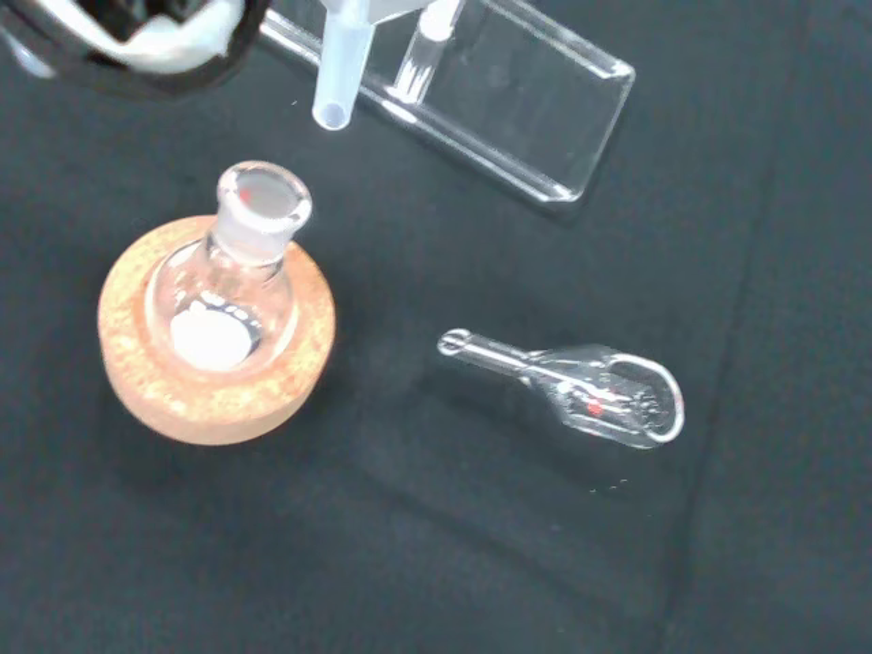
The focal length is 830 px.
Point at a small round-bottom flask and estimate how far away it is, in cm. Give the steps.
Position in the image: (220, 296)
Opposite edges: (163, 260), (286, 277)
Size in pixels = sqrt((286 - 163)^2 + (277 - 260)^2) = 124 px
Actual size: about 4.2 cm
Distance = focal length * actual size / size in pixels = 830 * 4.2 / 124 = 28.1 cm
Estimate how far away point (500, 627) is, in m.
0.31
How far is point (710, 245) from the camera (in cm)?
41.5
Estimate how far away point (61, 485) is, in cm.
28.0
